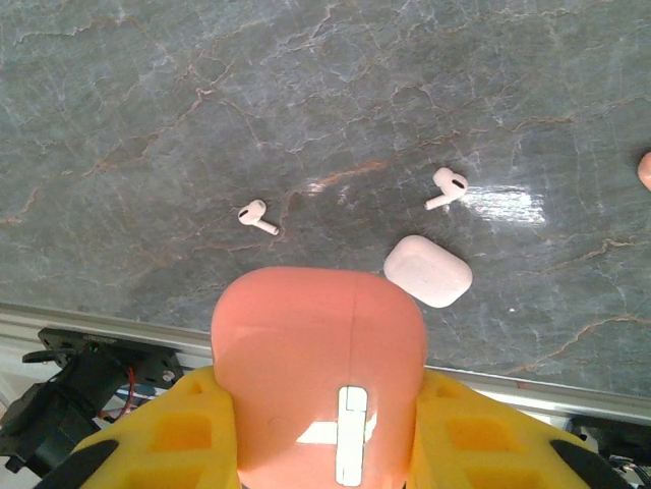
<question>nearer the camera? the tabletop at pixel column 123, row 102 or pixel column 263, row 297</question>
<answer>Pixel column 263, row 297</answer>
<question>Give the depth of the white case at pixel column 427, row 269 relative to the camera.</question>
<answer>281 mm</answer>
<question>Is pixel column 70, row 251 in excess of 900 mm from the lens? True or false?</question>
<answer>False</answer>
